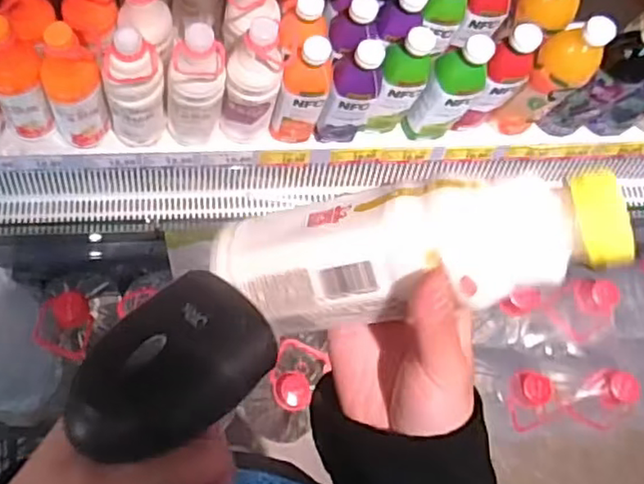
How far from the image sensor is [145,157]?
107.8 centimetres

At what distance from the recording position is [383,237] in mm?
308

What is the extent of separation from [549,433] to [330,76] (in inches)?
37.92

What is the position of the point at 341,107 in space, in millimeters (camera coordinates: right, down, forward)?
(27, -216, 1010)

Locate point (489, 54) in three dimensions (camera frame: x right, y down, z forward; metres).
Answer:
(0.241, -0.280, 0.964)

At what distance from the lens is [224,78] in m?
0.939

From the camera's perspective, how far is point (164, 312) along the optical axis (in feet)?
0.907

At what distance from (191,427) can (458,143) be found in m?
1.006

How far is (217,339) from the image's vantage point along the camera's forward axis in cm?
27.1

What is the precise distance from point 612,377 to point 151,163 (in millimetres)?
873

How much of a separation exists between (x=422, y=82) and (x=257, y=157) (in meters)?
0.310

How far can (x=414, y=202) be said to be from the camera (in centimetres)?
30.9

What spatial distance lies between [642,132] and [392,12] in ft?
1.791

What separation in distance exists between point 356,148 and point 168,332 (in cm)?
93.4

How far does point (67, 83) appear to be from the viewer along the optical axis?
866 mm

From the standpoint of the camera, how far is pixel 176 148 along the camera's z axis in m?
1.094

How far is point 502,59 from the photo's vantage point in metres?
1.026

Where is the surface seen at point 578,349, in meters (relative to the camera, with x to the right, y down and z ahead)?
(0.443, 0.182, 1.268)
